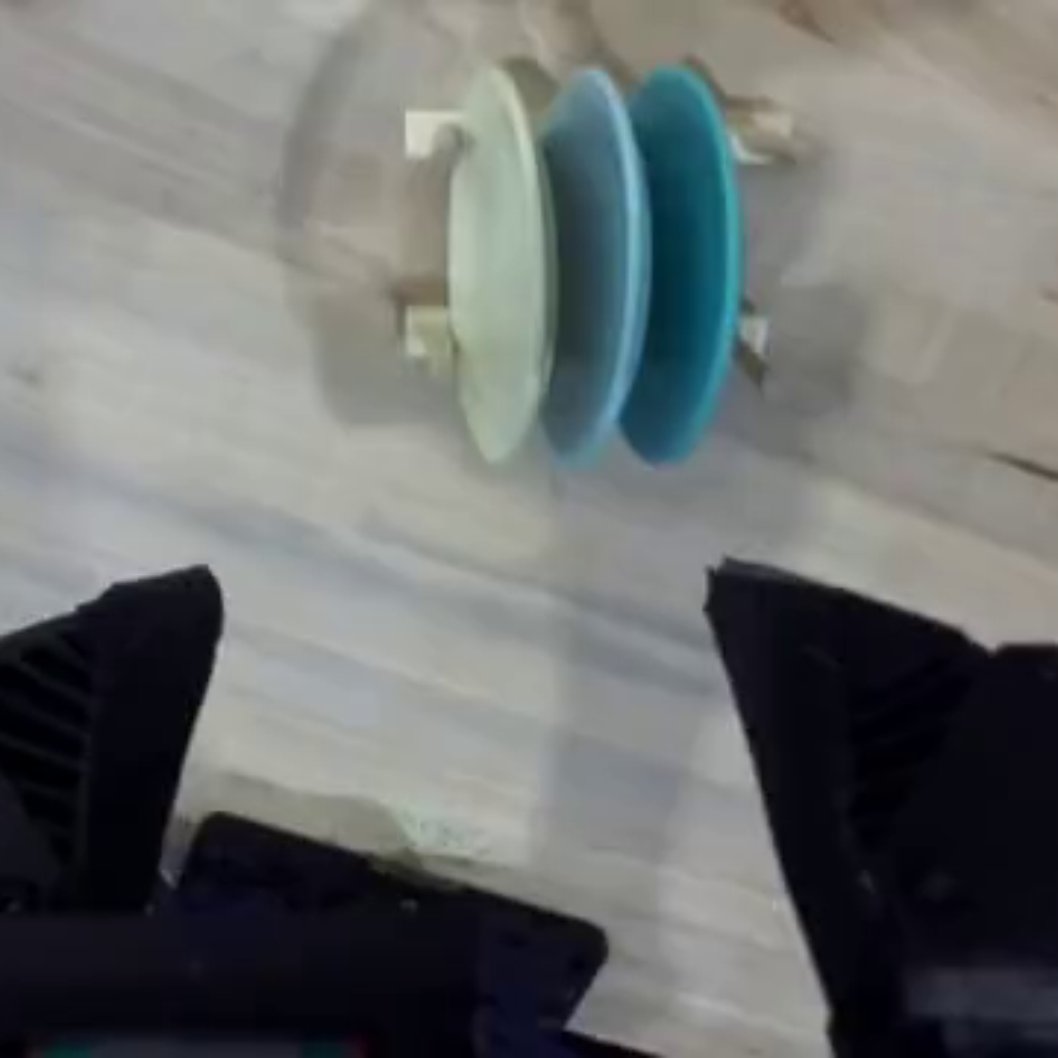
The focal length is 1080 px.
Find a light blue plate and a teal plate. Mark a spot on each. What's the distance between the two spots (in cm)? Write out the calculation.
Light blue plate: at (592, 260), depth ≈ 27.7 cm
Teal plate: at (686, 260), depth ≈ 27.4 cm
Difference across the image ≈ 2.4 cm
Depth difference = 27.7 - 27.4 = 0.3 cm
Distance = sqrt(difference across the image^2 + depth difference^2) = sqrt(2.4^2 + 0.3^2) = 2.4 cm
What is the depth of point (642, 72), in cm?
35.4
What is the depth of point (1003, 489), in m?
0.419
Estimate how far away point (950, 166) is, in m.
0.367
